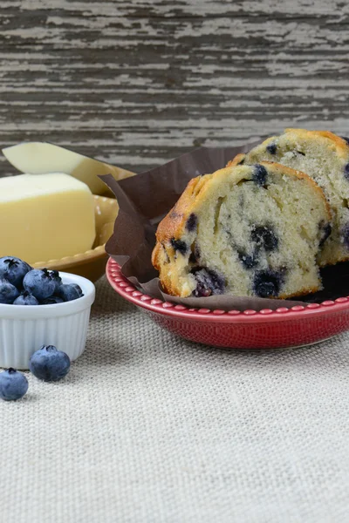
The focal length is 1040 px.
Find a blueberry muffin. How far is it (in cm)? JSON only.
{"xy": [244, 234], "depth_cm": 46.1}
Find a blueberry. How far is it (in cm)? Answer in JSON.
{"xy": [49, 363], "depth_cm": 43.0}
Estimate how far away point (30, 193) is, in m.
0.53
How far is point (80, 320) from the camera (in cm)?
45.6
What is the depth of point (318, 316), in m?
0.43
